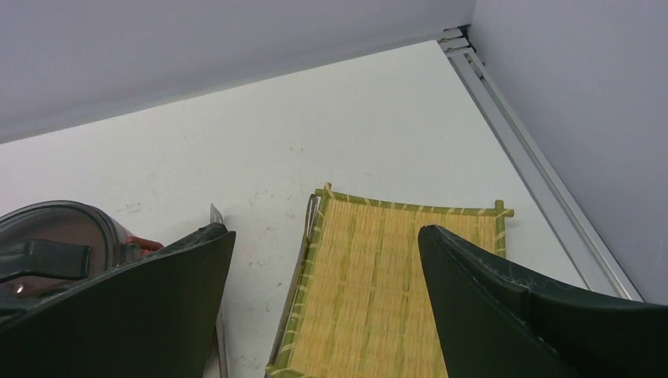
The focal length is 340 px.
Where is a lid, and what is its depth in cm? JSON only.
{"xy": [65, 224], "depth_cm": 24.9}
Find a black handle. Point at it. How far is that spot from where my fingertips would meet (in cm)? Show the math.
Where the fingertips would meet: at (324, 230), depth ≈ 14.9 cm
Black handle: at (47, 259), depth ≈ 20.3 cm
Forward = object depth - fingertip depth = 20.3 - 14.9 = 5.4 cm
Right of the fingertips ≈ -16.7 cm
Down from the fingertips ≈ 2.4 cm
Straight-line distance = √(forward² + right² + down²) = √(5.4² + (-16.7)² + 2.4²) = 17.7 cm
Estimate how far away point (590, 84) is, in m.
0.371
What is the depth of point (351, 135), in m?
0.495
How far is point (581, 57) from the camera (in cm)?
37.5
